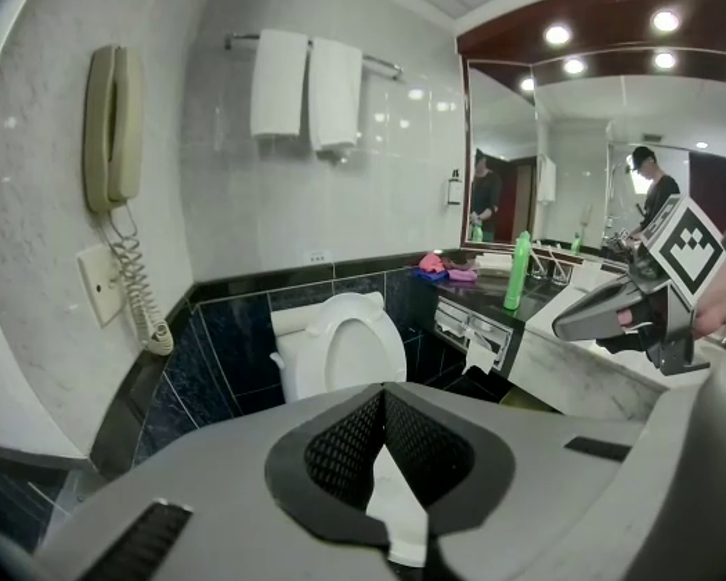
Prompt: Is it the case that the spot at (x=310, y=403) is closer to the camera than the spot at (x=506, y=361)?
[A] No [B] Yes
Response: B

Prompt: Estimate depth: the spot at (x=221, y=173).
[A] 24.2 cm [B] 49.6 cm [C] 101.5 cm
Response: B

Prompt: The spot at (x=358, y=303) and the spot at (x=340, y=287): how much farther off is the second one?
[A] 19.8 cm [B] 29.4 cm
Response: A

Prompt: Depth of the spot at (x=315, y=177) from the viewer?
[A] 62.3 cm [B] 32.7 cm
Response: A

